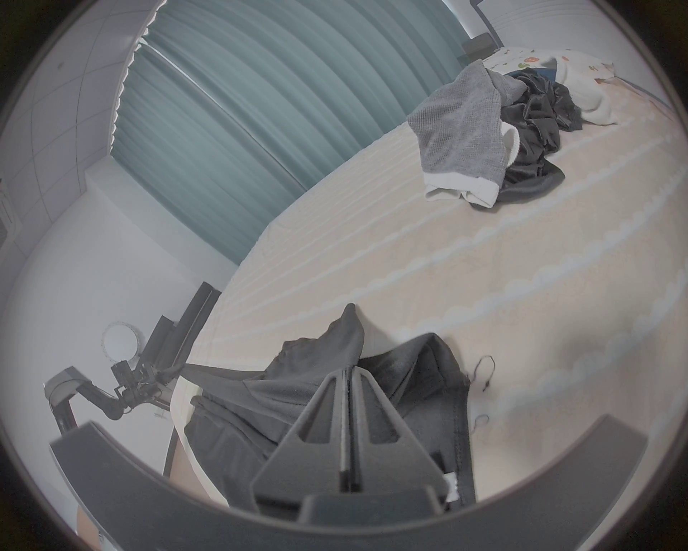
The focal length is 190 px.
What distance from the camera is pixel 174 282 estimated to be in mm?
1792

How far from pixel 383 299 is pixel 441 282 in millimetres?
68

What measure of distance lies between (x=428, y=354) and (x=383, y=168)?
0.534 meters

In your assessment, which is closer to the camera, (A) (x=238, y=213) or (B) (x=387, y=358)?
(B) (x=387, y=358)

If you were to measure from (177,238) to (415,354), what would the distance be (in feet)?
8.974

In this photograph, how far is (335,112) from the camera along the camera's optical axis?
96.6 cm

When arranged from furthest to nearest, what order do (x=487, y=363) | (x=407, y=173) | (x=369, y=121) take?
(x=369, y=121), (x=407, y=173), (x=487, y=363)

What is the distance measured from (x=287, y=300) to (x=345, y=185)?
1.609ft

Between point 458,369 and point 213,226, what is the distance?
248.9cm

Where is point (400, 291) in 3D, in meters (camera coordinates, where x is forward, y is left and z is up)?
(0.203, -0.064, -0.018)

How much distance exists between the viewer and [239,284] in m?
0.843

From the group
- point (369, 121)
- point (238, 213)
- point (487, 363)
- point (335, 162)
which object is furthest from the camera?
point (238, 213)

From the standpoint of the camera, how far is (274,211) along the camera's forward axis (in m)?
1.661

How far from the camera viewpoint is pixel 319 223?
0.561 metres

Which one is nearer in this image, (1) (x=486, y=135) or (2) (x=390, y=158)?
(1) (x=486, y=135)

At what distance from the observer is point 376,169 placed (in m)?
0.537

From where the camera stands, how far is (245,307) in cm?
55.5

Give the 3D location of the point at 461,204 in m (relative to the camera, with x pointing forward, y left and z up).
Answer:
(0.215, -0.159, 0.096)

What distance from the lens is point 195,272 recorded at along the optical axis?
1.931 meters

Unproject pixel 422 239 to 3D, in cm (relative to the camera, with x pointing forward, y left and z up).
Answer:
(22.8, -10.3, 4.8)

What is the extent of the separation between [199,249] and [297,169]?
1715mm

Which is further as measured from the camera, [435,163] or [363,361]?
[435,163]

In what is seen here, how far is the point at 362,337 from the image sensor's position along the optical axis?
7.39 inches
